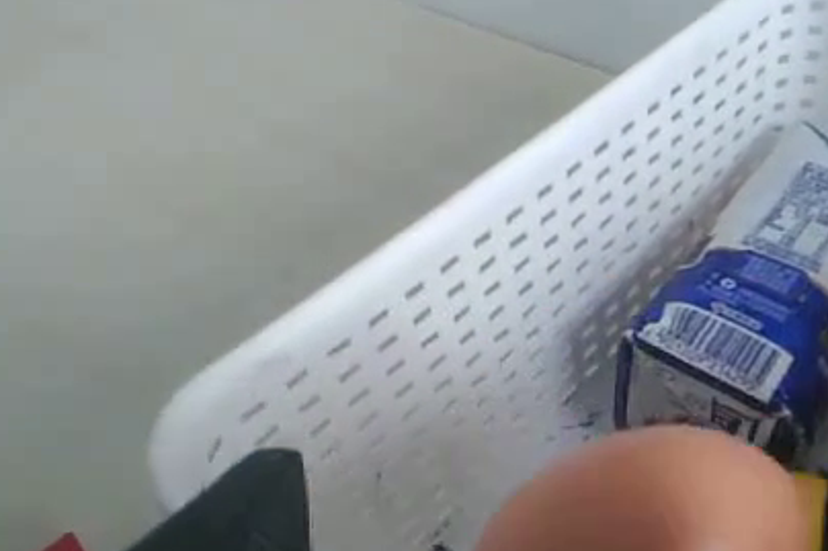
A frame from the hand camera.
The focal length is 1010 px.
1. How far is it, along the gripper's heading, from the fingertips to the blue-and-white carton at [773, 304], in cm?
10.9
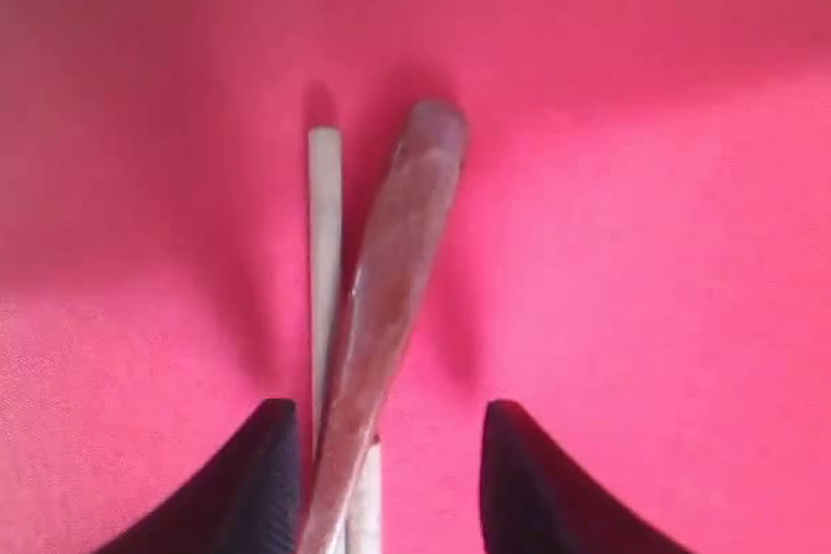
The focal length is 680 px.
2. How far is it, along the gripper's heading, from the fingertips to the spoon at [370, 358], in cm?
1.0
